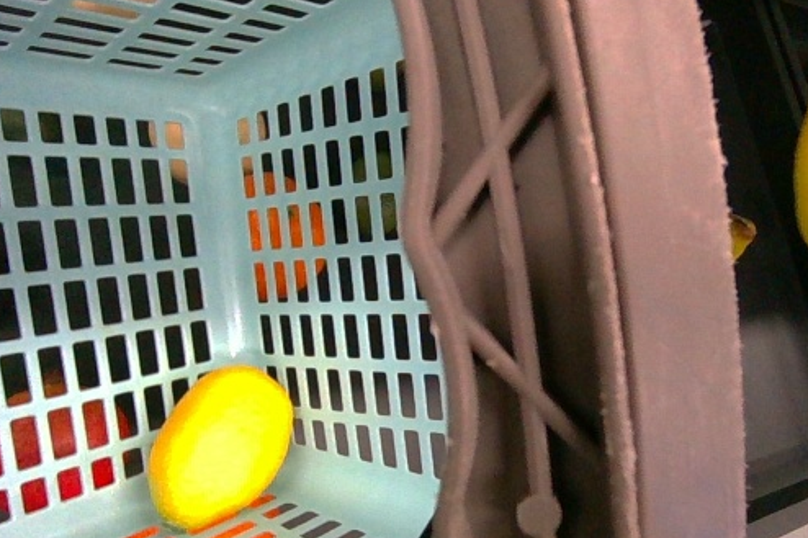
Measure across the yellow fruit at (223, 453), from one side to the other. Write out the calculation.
Physical size ≈ 5.6 cm
Edge pixels: (172, 411), (266, 490)
Apparent size = √((266 − 172)² + (490 − 411)²) = 123 px
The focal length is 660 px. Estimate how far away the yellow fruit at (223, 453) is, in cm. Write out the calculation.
Distance from the camera = focal length × physical size / apparent size = 660 × 5.6 / 123 = 30.0 cm
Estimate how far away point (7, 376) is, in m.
0.28
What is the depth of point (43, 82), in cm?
26.9
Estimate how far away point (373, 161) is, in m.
0.27
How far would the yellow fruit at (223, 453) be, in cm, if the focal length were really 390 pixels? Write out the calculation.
Distance from the camera = focal length × physical size / apparent size = 390 × 5.6 / 123 = 17.8 cm
